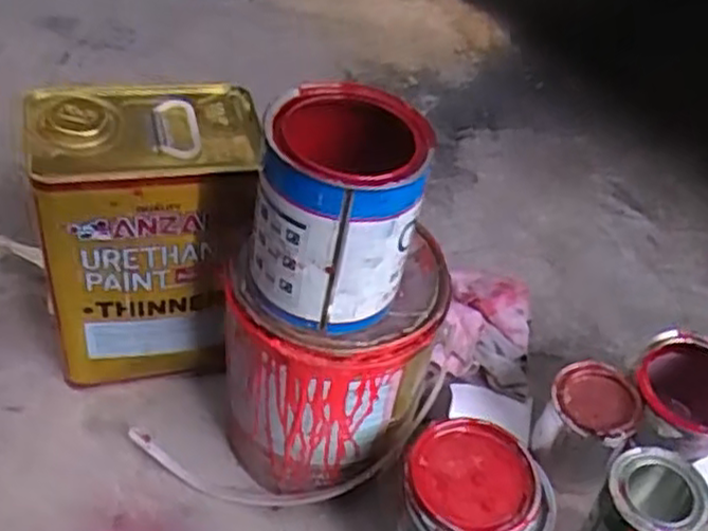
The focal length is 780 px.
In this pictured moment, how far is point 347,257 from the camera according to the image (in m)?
0.461

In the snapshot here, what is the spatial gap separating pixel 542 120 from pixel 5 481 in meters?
0.757

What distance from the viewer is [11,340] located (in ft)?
2.302

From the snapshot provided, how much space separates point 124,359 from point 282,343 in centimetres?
20.8

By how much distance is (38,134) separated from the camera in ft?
1.724

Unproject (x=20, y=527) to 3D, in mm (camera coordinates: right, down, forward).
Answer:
(-256, 202, 607)

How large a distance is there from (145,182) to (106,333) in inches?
6.51

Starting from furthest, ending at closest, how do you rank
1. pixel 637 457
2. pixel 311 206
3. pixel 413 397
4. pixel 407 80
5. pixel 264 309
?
pixel 407 80, pixel 413 397, pixel 637 457, pixel 264 309, pixel 311 206

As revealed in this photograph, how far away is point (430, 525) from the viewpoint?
51.5 centimetres

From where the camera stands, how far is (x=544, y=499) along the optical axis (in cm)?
53.1

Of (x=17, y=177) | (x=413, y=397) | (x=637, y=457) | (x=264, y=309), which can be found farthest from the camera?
(x=17, y=177)

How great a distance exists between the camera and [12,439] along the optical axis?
0.641 meters

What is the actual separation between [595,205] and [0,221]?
64.2cm

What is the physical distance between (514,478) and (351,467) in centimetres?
13.0

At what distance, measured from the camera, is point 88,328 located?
0.615 meters

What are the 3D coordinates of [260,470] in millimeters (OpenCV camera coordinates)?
(-75, 166, 631)

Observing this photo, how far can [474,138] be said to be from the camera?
98.2 centimetres

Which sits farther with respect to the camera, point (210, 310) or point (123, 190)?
point (210, 310)

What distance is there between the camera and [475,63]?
1.192 meters

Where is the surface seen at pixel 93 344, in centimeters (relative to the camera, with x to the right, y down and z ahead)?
(-21.0, 6.4, 63.5)

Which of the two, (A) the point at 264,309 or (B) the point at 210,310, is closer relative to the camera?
(A) the point at 264,309

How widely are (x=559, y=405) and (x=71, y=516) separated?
15.59 inches

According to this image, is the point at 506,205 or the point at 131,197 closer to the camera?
the point at 131,197
